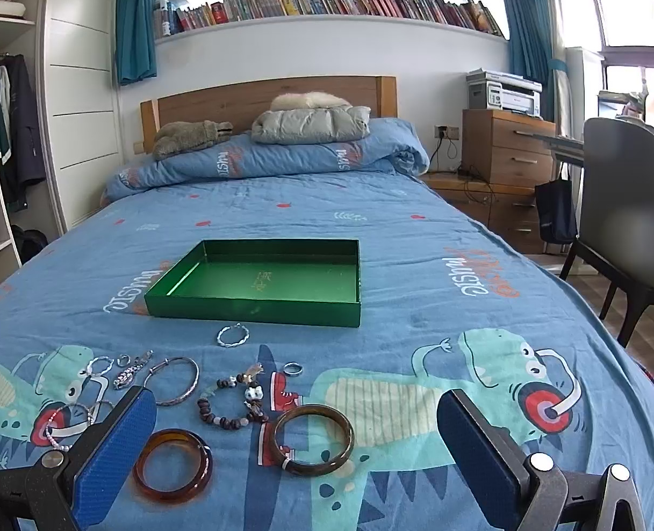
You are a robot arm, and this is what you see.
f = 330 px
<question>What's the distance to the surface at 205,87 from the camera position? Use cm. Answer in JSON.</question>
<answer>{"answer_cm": 172.7}</answer>
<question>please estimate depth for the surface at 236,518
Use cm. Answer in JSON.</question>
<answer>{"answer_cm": 19.0}</answer>
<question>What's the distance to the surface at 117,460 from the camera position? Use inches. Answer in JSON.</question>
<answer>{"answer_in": 2.6}</answer>
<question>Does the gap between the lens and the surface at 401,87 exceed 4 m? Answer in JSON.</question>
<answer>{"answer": false}</answer>
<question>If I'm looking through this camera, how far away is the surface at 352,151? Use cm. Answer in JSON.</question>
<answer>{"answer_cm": 144.3}</answer>
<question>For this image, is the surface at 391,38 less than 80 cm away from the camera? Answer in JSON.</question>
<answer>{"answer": false}</answer>
